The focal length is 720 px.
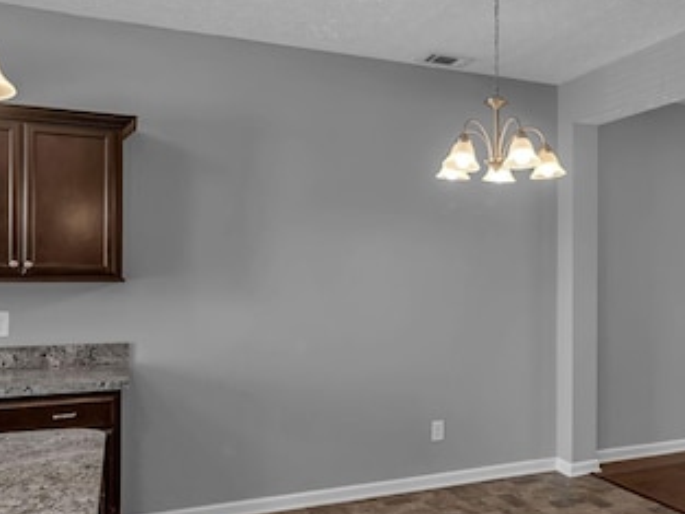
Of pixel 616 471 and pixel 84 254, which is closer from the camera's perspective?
pixel 84 254

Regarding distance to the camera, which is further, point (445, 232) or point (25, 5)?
point (445, 232)

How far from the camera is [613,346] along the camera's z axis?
4.95 m

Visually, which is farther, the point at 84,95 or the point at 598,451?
the point at 598,451

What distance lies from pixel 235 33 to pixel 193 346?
1.74 metres

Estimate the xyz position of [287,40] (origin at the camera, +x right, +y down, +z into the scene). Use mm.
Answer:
(-287, -1224, 4183)

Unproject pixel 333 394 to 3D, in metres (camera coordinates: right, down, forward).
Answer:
(-0.04, 0.83, 4.32)

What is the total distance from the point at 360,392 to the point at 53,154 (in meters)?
2.09

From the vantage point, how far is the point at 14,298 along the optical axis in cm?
383

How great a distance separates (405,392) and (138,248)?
5.82ft

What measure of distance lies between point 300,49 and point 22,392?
2.35 metres

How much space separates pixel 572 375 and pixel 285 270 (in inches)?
80.0

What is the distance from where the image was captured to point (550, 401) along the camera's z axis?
4.78 m

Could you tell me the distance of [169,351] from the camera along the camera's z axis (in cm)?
405

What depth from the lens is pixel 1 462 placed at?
1889 mm

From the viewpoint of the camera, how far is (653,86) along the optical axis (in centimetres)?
393

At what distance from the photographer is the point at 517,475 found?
465 cm

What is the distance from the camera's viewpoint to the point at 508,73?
15.1ft

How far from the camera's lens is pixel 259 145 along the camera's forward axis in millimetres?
4212

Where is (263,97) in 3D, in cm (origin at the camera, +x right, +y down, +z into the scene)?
(-43, -91, 423)

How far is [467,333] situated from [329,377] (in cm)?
96
